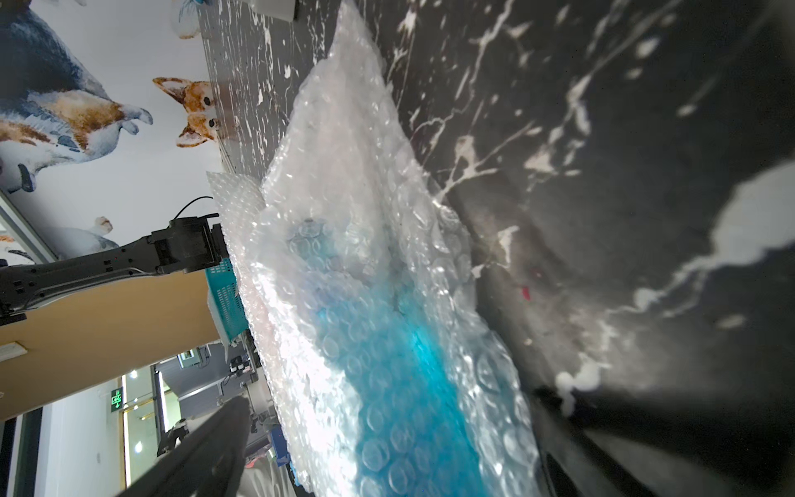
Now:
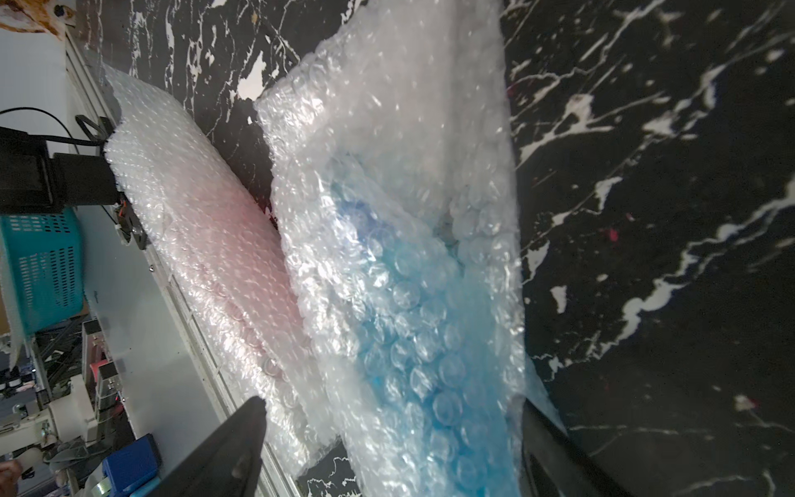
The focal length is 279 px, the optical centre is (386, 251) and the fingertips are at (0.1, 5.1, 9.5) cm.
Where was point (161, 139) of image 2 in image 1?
[236, 218]
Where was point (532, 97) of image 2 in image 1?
[429, 144]
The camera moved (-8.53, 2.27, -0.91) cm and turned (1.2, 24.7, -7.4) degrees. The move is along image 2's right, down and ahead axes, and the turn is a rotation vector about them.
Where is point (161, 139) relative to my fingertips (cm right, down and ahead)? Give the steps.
In image 1: (236, 218)
Lens distortion: small
Without the rotation = (236, 218) rotated by (-1.2, -24.7, 7.4) degrees = (27, 173)
Disparity in x = 27 − 161 = -134 px
Pixels from centre = 27 − 386 = -359 px
Depth = (focal length × move right − pixels from centre × move ahead) ÷ disparity = (279 × (-8.53) − (-359) × (-0.91)) ÷ (-134) = (-2379.87 − 326.69) ÷ (-134) = -2706.56 ÷ (-134) = 20.2 cm
Right of the camera ≈ -16.4 cm
Down from the camera ≈ -7.6 cm
From the fingertips = (right, down, depth) − fingertips = (-16.4, -7.6, 20.2) − (0.1, 5.1, 9.5) = (-16.5, -12.7, 10.7) cm
Would closing now pinch that exact spot? no
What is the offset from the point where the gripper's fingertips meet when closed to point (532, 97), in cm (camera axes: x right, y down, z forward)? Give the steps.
In image 1: (429, 144)
Lens distortion: small
Without the rotation = (429, 144) rotated by (-1.2, -24.7, 7.4) degrees = (320, 148)
Disparity in x = 320 − 532 = -212 px
Pixels from centre = 320 − 386 = -66 px
Depth = (focal length × move right − pixels from centre × move ahead) ÷ disparity = (279 × (-8.53) − (-66) × (-0.91)) ÷ (-212) = (-2379.87 − 60.06) ÷ (-212) = -2439.93 ÷ (-212) = 11.5 cm
Right of the camera ≈ 6.0 cm
Down from the camera ≈ -6.0 cm
From the fingertips = (right, down, depth) − fingertips = (6.0, -6.0, 11.5) − (0.1, 5.1, 9.5) = (5.9, -11.1, 2.0) cm
Would closing now pinch that exact spot? no
